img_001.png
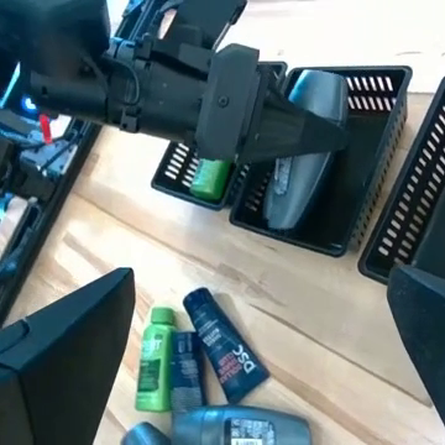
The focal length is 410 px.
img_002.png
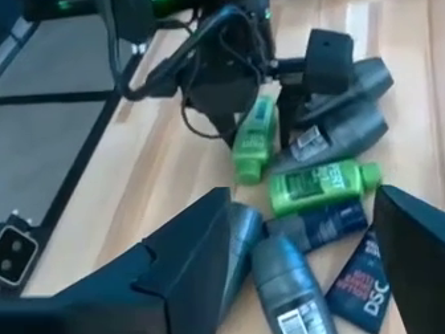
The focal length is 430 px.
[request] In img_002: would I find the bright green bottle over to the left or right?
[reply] right
